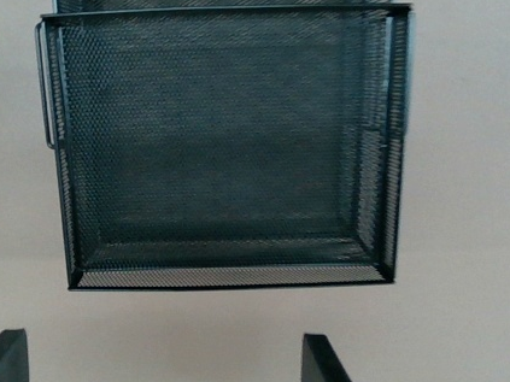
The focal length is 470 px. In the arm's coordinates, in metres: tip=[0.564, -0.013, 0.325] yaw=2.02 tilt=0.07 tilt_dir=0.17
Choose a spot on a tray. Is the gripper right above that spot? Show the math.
Tray: pixel (227, 140)
Going straight down, the gripper lands at: (191, 174)
Error right in the image ≈ 0.037 m
Error up in the image ≈ 0.035 m
Image right, in the arm's axes = (cos(yaw), sin(yaw)) = (cos(2.02), sin(2.02)) = (-0.434, 0.901)
Image up, in the arm's axes = (-sin(yaw), cos(yaw)) = (-0.901, -0.434)
Move = error right * image right + error up * image up = 0.037 * (-0.434, 0.901) + 0.035 * (-0.901, -0.434) = (-0.048, 0.018) m
Goal = tip + move = (0.564, -0.013) + (-0.048, 0.018) = (0.516, 0.005) m
Distance to move = sqrt((-0.048)^2 + 0.018^2) = 0.051 m
Lined up (within 0.02 m)? 0.051 >= 0.02, so no
